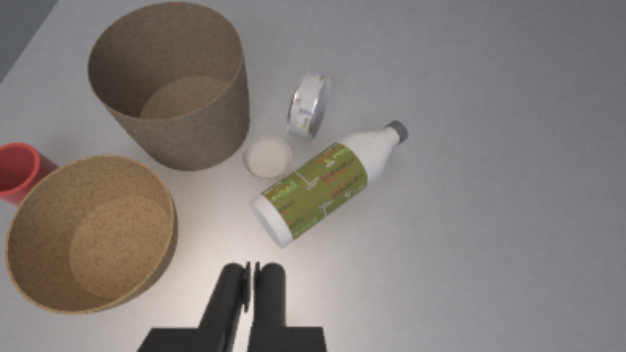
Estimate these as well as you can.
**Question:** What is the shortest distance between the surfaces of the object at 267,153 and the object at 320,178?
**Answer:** 19 mm.

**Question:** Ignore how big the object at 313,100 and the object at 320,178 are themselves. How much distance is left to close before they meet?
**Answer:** 27 mm.

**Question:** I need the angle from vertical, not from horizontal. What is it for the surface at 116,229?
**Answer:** 90°.

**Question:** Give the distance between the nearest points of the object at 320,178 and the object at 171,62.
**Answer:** 83 mm.

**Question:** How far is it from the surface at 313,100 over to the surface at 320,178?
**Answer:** 99 mm.

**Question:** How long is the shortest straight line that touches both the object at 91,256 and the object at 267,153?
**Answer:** 102 mm.

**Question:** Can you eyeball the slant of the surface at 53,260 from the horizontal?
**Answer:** 69°.

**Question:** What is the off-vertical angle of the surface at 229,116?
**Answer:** 2°.

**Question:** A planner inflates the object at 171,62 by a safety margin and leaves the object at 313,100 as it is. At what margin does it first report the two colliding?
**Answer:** 55 mm.

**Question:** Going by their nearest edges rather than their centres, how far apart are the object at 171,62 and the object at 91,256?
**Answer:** 25 mm.

